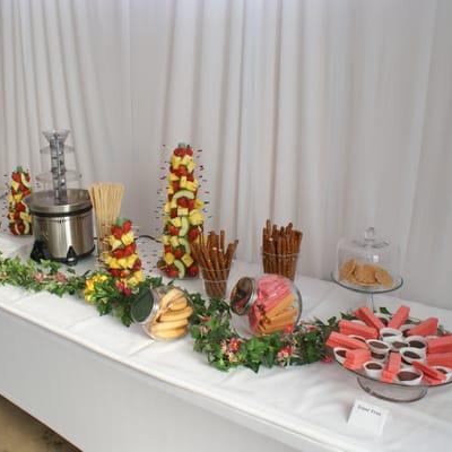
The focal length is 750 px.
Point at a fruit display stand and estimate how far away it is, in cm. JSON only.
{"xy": [181, 215], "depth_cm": 260.9}
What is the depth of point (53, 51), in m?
3.378
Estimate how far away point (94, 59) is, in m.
3.244
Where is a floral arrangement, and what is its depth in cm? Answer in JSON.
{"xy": [127, 293], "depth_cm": 246.7}
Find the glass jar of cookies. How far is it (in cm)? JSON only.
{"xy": [264, 305], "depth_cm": 220.9}
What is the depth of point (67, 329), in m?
2.387
